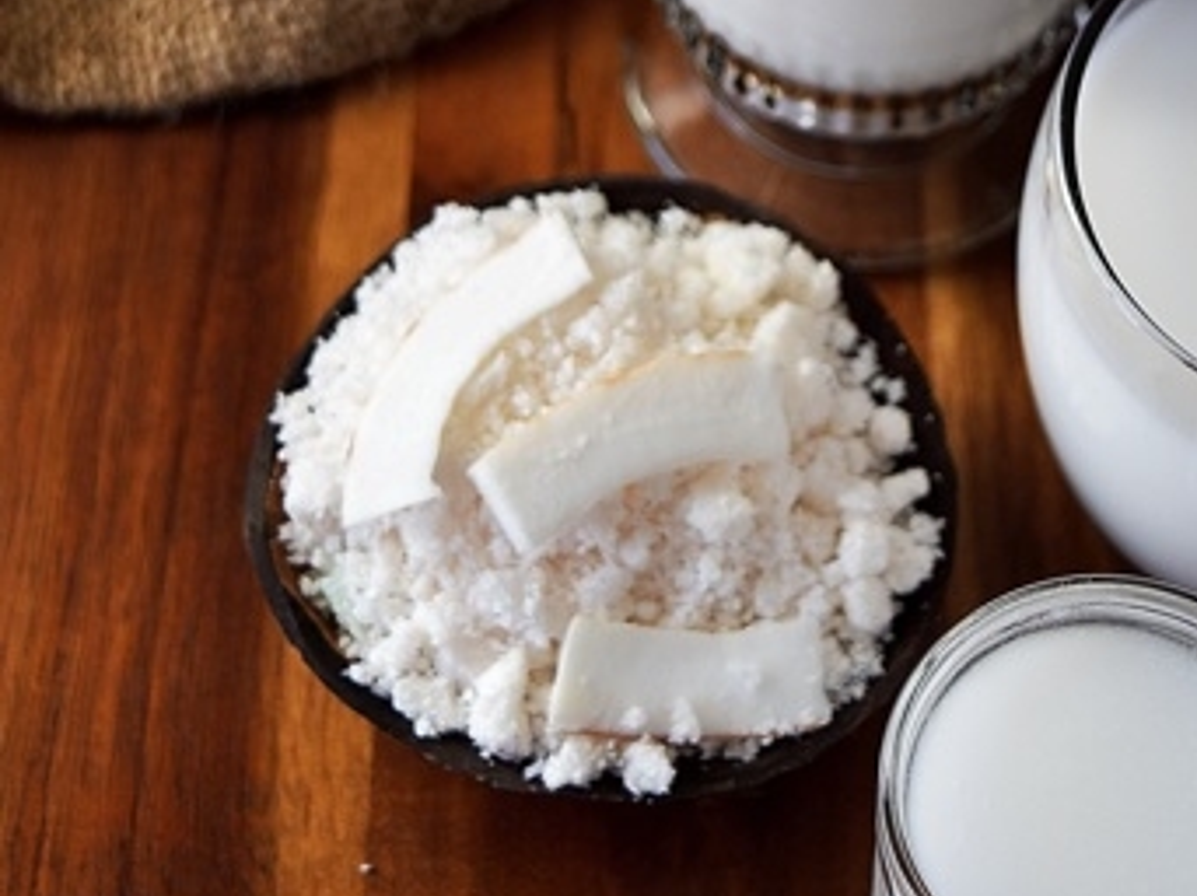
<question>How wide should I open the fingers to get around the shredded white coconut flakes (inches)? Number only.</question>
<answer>3.3</answer>
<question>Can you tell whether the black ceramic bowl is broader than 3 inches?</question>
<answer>Yes.</answer>
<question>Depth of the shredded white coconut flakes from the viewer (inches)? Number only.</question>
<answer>21.1</answer>
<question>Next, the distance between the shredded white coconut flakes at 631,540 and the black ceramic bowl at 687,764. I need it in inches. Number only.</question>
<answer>1.2</answer>
